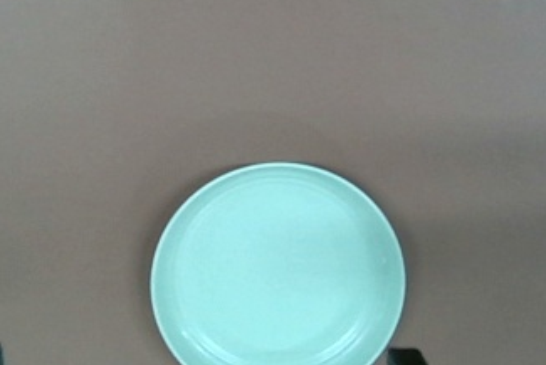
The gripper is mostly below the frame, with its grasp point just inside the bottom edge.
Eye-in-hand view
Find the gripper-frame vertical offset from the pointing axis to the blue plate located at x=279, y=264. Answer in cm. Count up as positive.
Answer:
-9.4
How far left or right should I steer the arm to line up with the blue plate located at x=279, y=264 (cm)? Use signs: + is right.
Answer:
4.3
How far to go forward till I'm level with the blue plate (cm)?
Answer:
35.4
